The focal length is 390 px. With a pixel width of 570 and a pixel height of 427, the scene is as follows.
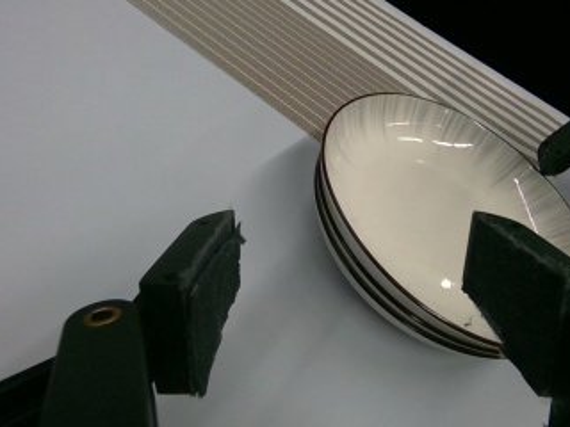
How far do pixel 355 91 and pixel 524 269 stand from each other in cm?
30.0

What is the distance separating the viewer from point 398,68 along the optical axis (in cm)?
39.8

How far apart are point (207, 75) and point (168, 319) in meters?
0.266

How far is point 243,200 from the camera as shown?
0.240 meters

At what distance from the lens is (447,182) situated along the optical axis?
275mm

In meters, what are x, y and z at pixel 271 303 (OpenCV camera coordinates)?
(-0.007, 0.047, 0.204)

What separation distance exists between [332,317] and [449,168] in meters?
0.150

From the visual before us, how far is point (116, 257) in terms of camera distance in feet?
0.647

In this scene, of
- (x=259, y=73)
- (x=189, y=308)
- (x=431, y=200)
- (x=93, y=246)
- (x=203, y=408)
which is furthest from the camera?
(x=259, y=73)

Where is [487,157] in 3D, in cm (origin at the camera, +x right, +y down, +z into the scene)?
(14.8, -4.1, 27.1)

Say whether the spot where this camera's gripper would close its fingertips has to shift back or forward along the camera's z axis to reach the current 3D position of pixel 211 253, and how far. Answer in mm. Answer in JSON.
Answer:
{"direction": "back", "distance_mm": 28}

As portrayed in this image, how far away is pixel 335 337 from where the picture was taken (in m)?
0.201

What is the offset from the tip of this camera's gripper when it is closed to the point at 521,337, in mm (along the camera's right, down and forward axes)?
(29, 18, -36)

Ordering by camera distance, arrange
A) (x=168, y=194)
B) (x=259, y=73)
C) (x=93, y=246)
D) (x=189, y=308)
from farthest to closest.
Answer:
(x=259, y=73) > (x=168, y=194) > (x=93, y=246) > (x=189, y=308)

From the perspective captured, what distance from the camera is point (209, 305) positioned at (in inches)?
3.19

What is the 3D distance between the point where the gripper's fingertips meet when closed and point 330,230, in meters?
0.086

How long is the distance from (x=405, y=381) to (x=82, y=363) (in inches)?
7.01

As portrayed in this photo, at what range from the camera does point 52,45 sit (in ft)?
0.903

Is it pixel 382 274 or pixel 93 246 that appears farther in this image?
pixel 93 246

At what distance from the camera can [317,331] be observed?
0.201m

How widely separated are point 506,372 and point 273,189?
0.585 feet

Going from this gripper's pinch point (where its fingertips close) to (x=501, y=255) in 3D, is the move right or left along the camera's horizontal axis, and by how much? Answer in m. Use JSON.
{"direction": "right", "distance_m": 0.028}

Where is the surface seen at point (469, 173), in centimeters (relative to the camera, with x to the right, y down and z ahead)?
(13.7, -3.0, 27.5)

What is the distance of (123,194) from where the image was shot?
22.0 cm

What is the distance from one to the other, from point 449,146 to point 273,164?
13.1 cm

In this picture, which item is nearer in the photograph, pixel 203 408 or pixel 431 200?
pixel 203 408

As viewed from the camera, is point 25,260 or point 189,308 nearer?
point 189,308
